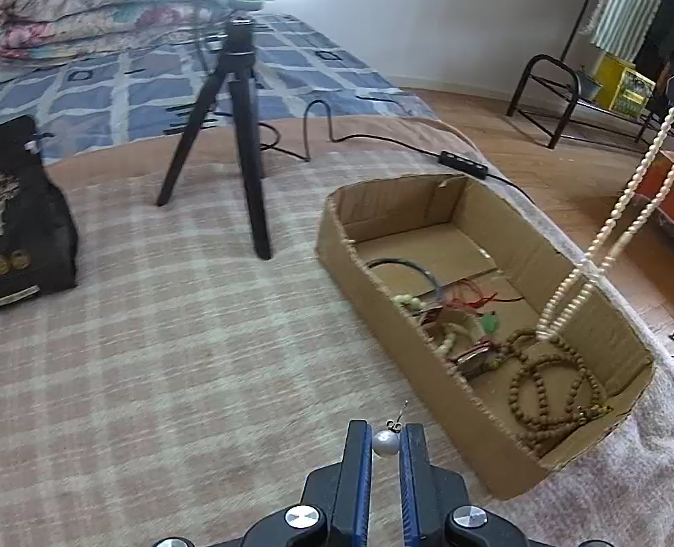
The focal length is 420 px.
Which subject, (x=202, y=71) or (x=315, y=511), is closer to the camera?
(x=315, y=511)

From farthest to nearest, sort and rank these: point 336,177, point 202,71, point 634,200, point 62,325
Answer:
1. point 634,200
2. point 202,71
3. point 336,177
4. point 62,325

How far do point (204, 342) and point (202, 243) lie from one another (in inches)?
4.24

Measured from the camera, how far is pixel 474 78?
190.6cm

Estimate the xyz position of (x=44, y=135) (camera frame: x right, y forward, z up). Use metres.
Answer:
(-0.446, 0.501, 0.223)

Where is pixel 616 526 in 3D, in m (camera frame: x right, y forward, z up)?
(0.202, 0.214, -0.179)

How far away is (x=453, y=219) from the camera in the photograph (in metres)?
0.42

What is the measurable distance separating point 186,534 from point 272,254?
0.24m

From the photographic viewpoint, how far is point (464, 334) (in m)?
0.32

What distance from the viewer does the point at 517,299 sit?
1.186ft

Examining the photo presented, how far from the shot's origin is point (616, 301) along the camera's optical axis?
393 millimetres

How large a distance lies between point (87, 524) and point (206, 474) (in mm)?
84

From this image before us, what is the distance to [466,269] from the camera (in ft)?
1.23

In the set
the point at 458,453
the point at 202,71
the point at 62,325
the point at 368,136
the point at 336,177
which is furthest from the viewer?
the point at 202,71

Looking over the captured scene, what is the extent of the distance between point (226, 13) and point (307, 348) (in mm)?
996

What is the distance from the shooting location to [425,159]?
21.39 inches

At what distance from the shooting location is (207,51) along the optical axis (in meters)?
0.86

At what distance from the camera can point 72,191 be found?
39.1 centimetres

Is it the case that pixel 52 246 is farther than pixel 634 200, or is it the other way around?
pixel 634 200

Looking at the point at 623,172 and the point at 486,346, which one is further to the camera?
the point at 623,172

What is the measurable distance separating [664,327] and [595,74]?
148.7 centimetres

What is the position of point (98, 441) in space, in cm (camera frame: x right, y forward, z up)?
(-15.3, 21.9, -9.9)

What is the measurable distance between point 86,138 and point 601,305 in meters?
0.65
